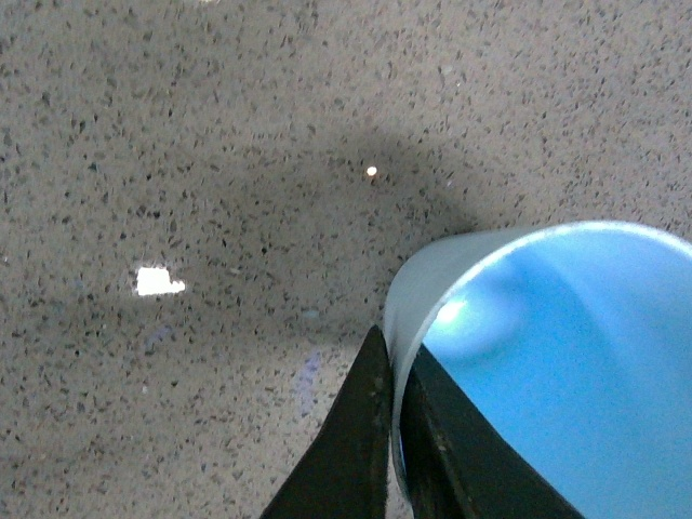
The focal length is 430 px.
3D distance between pixel (429, 26) and the cup wall located at (519, 358) ... 0.12 metres
the cup wall located at (519, 358) camera range ... 0.15 metres
measured distance pixel (258, 280) to pixel (410, 398) ... 0.08 metres
pixel (631, 22) z-depth ... 0.18 metres
measured distance pixel (631, 22) to pixel (91, 354) ... 0.24 metres
pixel (429, 26) or pixel (653, 40) farther away ... pixel (653, 40)
closest to lens, pixel (79, 257) or pixel (410, 398) ... pixel (410, 398)
pixel (91, 354) observed depth ... 0.14 metres
